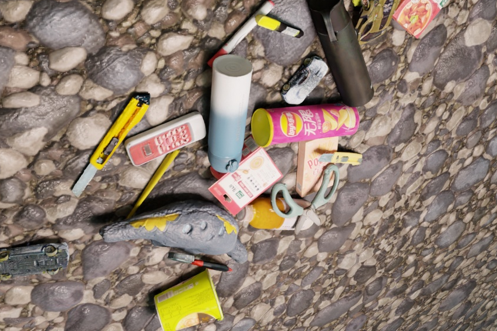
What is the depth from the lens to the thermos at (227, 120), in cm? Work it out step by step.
Opposite edges: (232, 54), (225, 173)
Real span parallel to the image plane ≈ 20.2 cm
Span in the image = sqrt((232 - 225)^2 + (173 - 54)^2) = 119 px
Focal length ≈ 540 px
Depth = focal length * real span / span in the image = 540 * 20.2 / 119 = 91.7 cm
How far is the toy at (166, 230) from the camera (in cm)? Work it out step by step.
Opposite edges: (100, 230), (247, 254)
Real span parallel to the image plane ≈ 28.4 cm
Span in the image = sqrt((247 - 100)^2 + (254 - 230)^2) = 149 px
Depth = focal length * real span / span in the image = 540 * 28.4 / 149 = 102.9 cm
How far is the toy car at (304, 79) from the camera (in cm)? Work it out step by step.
Opposite edges: (322, 58), (285, 102)
Real span parallel to the image plane ≈ 10.6 cm
Span in the image = sqrt((322 - 285)^2 + (102 - 58)^2) = 57 px
Depth = focal length * real span / span in the image = 540 * 10.6 / 57 = 100.4 cm
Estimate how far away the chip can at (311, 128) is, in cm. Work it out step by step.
Opposite edges: (251, 128), (359, 121)
Real span parallel to the image plane ≈ 20.9 cm
Span in the image = sqrt((359 - 251)^2 + (128 - 121)^2) = 108 px
Depth = focal length * real span / span in the image = 540 * 20.9 / 108 = 104.5 cm
